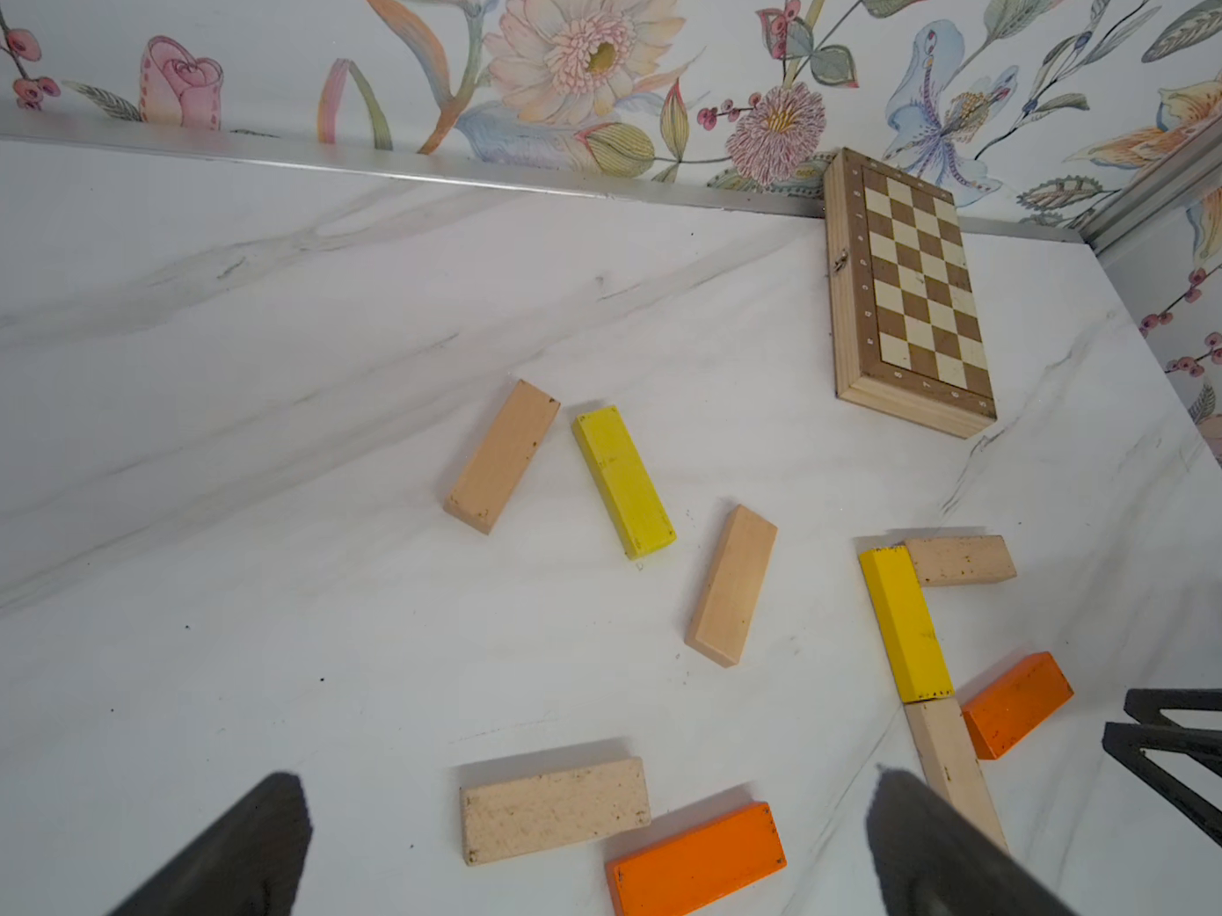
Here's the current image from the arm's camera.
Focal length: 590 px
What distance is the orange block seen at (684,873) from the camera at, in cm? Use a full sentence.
The camera sees the orange block seen at (684,873) at a depth of 28.2 centimetres.

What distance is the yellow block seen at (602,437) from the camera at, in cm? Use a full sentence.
The camera sees the yellow block seen at (602,437) at a depth of 36.3 centimetres.

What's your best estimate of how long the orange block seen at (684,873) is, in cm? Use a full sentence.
In the real world, the longest dimension of the orange block seen at (684,873) is about 8.9 centimetres.

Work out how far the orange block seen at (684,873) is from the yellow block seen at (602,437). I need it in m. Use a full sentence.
The segment joining the orange block seen at (684,873) and the yellow block seen at (602,437) has a length of 0.218 metres.

